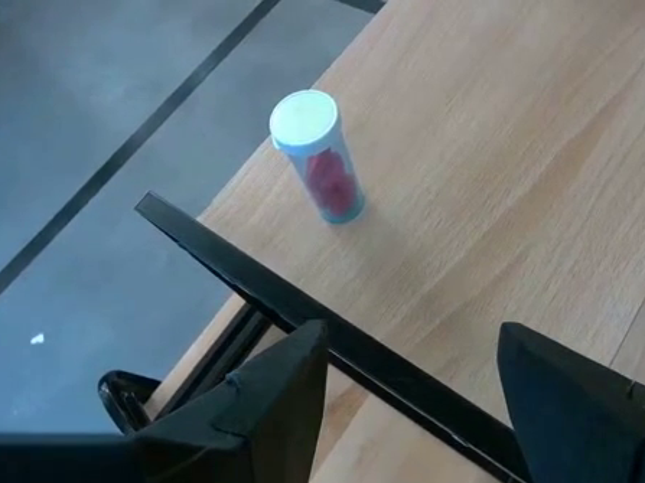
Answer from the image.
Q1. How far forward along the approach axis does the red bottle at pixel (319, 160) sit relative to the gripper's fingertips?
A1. 8.3 centimetres

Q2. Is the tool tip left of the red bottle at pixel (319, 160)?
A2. no

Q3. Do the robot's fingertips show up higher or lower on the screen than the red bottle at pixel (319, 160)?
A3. lower

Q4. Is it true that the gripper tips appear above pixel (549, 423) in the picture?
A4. yes

